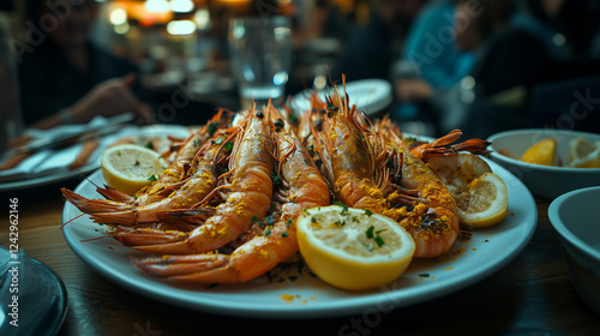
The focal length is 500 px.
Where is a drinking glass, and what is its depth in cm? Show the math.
Pixel: (261, 58)
Edge pixels: (259, 17), (263, 103)
Span in pixels = √((263 − 259)² + (103 − 17)²) = 86 px
Physical span ≈ 12.2 cm
Distance from the camera = focal length × physical span ÷ span in pixels = 500 × 12.2 ÷ 86 = 70.9 cm
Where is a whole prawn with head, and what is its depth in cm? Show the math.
Pixel: (268, 232)
Edge pixels: (184, 280), (316, 167)
Span in pixels = √((316 − 184)² + (280 − 167)²) = 174 px
Physical span ≈ 11.0 cm
Distance from the camera = focal length × physical span ÷ span in pixels = 500 × 11.0 ÷ 174 = 31.6 cm
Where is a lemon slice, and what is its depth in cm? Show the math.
Pixel: (353, 246)
Edge pixels: (298, 233), (409, 261)
Span in pixels = √((409 − 298)² + (261 − 233)²) = 114 px
Physical span ≈ 6.5 cm
Distance from the camera = focal length × physical span ÷ span in pixels = 500 × 6.5 ÷ 114 = 28.5 cm
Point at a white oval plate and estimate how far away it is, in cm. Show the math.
Pixel: (304, 283)
Edge pixels: (81, 258), (523, 247)
Span in pixels = √((523 − 81)² + (258 − 247)²) = 442 px
Physical span ≈ 25.7 cm
Distance from the camera = focal length × physical span ÷ span in pixels = 500 × 25.7 ÷ 442 = 29.1 cm
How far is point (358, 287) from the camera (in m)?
0.28
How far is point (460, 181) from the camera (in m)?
0.39
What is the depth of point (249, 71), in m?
0.71
